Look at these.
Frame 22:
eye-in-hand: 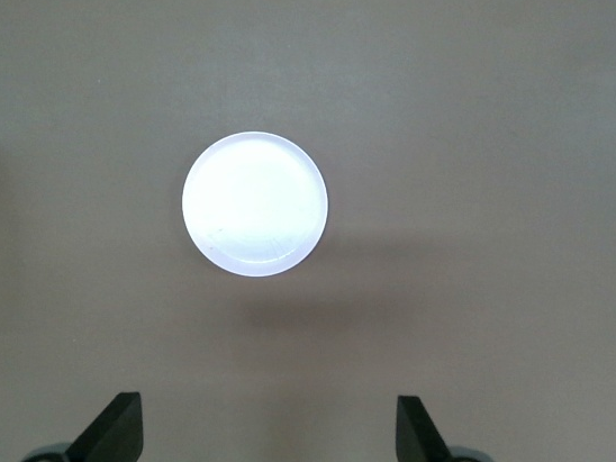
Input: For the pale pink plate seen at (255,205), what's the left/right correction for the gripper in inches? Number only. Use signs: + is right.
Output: -1.8
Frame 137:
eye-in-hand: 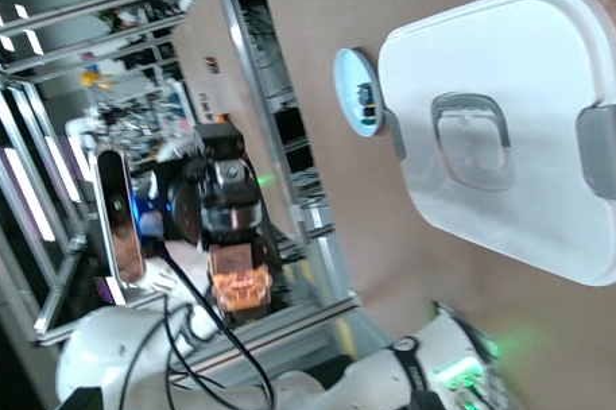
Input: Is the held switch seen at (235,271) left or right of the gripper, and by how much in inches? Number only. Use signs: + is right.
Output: -1.1
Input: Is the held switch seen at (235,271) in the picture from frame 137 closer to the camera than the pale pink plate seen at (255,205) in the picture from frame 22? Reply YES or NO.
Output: YES
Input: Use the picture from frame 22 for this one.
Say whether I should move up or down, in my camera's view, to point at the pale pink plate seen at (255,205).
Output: up
